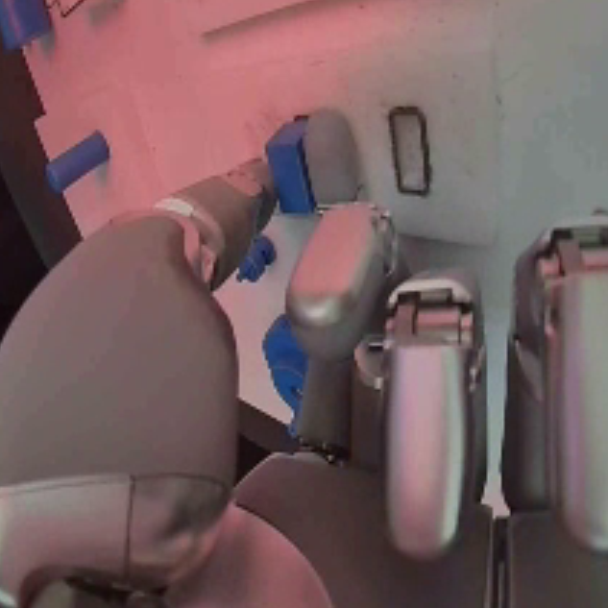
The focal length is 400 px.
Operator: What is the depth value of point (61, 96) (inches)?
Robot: ~9.2 inches.
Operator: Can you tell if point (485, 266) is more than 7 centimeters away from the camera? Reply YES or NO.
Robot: YES.
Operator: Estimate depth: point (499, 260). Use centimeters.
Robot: ~12.6 centimeters.
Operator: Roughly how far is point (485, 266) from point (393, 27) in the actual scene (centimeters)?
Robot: ~7.2 centimeters.
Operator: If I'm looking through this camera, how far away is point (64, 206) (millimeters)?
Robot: ~352 millimeters.
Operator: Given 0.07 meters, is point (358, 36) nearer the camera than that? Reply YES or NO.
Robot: NO.
